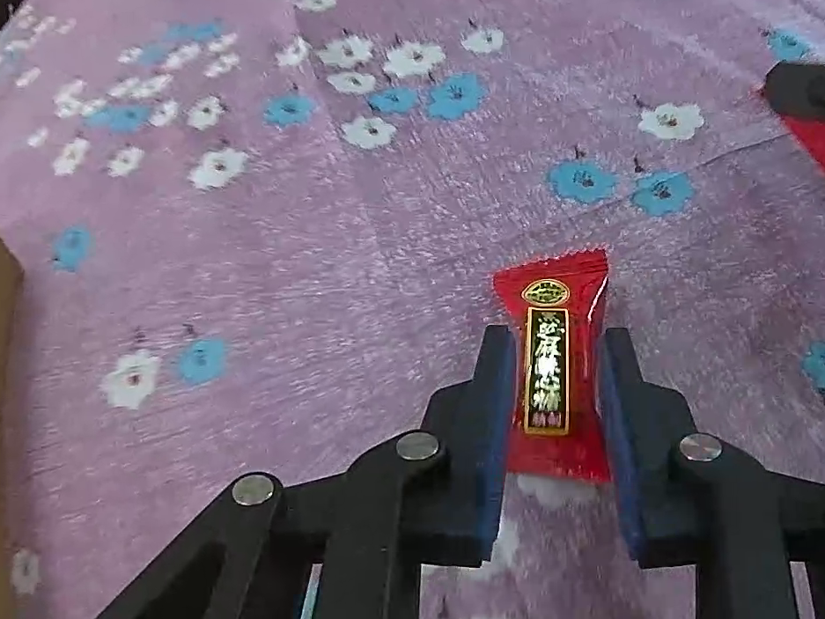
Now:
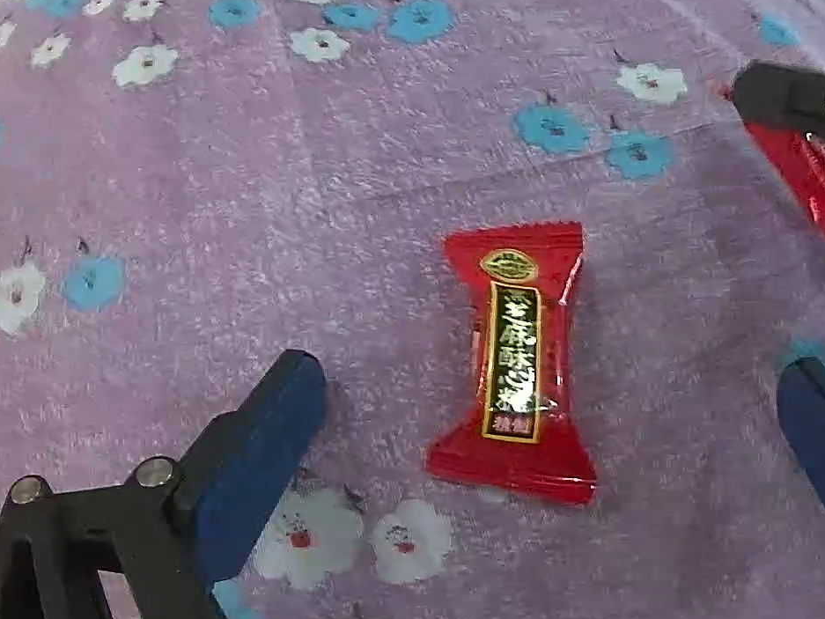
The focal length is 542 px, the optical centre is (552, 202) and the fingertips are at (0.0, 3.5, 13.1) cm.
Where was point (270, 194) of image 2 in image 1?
[346, 271]
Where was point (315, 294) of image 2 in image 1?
[394, 351]
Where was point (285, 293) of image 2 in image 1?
[369, 353]
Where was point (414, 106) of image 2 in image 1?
[459, 178]
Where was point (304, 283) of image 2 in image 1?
[383, 342]
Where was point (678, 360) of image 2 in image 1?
[707, 373]
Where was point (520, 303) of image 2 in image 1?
[552, 322]
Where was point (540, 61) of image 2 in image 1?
[566, 118]
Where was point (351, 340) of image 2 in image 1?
[427, 384]
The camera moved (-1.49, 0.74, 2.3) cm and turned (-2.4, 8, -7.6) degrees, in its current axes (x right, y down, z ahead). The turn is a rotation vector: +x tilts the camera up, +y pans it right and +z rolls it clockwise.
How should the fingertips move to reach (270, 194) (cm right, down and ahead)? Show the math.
Same point in image 1: (346, 271)
Lens distortion: too large to triangulate
Depth ≈ 13.5 cm
Right of the camera ≈ -7.8 cm
Down from the camera ≈ -0.2 cm
Offset = (right, down, depth) - fingertips = (-7.8, -0.2, 13.5) - (0.0, 3.5, 13.1) = (-7.8, -3.7, 0.4) cm
Would closing now pinch that exact spot? no
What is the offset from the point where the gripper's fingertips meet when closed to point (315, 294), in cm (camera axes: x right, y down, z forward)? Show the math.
Same point in image 1: (394, 351)
Lens distortion: too large to triangulate
Depth ≈ 12.2 cm
Right of the camera ≈ -5.8 cm
Down from the camera ≈ 2.2 cm
Offset = (right, down, depth) - fingertips = (-5.8, 2.2, 12.2) - (0.0, 3.5, 13.1) = (-5.8, -1.3, -0.9) cm
Would closing now pinch that exact spot? no
